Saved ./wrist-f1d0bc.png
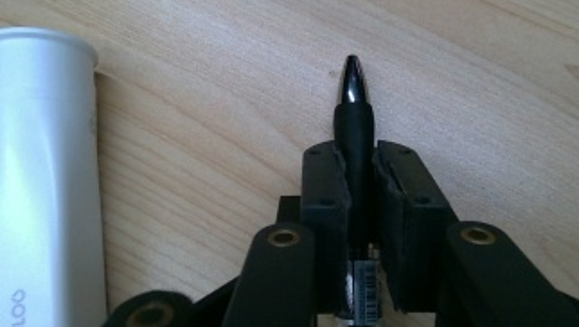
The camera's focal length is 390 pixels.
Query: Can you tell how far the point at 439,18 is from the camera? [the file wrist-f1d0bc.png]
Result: ~0.122 metres
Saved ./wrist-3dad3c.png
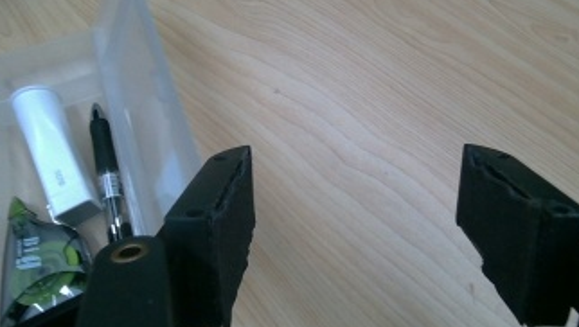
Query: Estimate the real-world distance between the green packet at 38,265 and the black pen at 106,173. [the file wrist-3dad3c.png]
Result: ~0.057 metres
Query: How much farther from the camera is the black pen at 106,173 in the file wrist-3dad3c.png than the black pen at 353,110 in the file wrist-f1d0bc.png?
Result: 0.139 metres
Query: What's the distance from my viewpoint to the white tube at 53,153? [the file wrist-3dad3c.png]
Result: ~0.226 metres
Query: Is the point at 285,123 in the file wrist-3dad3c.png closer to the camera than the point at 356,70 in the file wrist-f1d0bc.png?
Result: no
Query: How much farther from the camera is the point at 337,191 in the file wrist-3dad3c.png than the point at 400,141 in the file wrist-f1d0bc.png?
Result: 0.110 metres
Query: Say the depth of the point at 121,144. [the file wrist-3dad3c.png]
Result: ~0.251 metres
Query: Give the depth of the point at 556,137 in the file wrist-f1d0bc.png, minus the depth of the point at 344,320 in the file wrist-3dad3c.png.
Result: -0.082 metres
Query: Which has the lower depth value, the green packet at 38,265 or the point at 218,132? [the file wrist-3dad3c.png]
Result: the green packet at 38,265
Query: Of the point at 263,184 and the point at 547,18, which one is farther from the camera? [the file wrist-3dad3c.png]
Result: the point at 547,18
